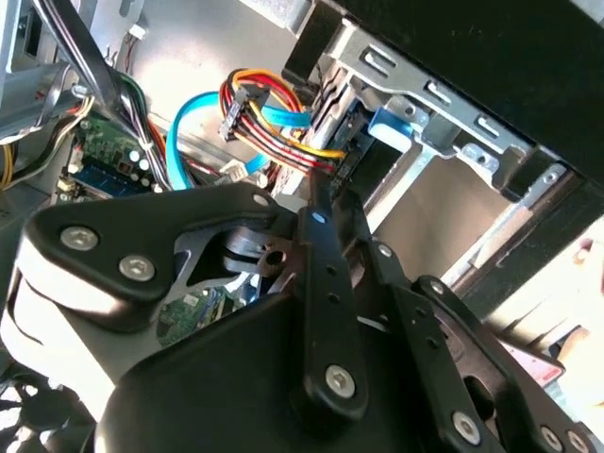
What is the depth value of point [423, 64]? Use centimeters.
I'd estimate 11.6 cm.

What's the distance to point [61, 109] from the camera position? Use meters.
The depth is 0.246 m.

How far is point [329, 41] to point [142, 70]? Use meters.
Roughly 0.219 m.

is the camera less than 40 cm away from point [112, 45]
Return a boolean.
true

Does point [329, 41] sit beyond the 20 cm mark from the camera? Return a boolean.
false

